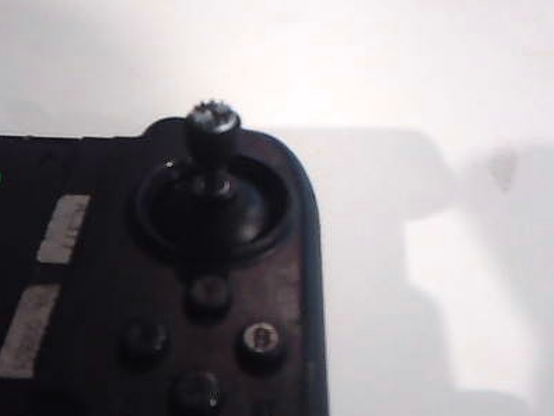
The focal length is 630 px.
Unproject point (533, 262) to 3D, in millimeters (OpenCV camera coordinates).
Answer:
(66, 14, 166)

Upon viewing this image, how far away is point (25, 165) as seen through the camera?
5.56 inches

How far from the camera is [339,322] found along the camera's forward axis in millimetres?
152

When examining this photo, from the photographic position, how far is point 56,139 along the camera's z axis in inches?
5.81

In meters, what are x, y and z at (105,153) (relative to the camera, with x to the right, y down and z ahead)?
(-0.039, -0.012, 0.143)

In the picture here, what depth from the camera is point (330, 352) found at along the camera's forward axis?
0.15 metres

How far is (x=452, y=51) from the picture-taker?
22.0 centimetres

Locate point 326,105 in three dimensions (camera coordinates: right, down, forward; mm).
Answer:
(15, -32, 200)

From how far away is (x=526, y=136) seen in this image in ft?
0.64

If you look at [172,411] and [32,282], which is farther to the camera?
[32,282]

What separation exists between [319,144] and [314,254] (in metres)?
0.08

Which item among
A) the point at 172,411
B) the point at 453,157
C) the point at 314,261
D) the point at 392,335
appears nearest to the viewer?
the point at 172,411

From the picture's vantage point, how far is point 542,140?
195 mm

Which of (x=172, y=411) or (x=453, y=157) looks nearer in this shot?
(x=172, y=411)

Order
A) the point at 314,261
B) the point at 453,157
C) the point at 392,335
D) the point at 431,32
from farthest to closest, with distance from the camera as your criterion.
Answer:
the point at 431,32, the point at 453,157, the point at 392,335, the point at 314,261

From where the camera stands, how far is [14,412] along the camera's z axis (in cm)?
10.2

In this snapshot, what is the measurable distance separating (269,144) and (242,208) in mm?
21

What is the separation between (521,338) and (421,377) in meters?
0.03

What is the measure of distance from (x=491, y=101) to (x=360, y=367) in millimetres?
103

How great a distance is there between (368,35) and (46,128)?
11.2 centimetres

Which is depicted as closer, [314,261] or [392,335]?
[314,261]

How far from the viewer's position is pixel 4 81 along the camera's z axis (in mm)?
200

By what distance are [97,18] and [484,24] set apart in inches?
5.33
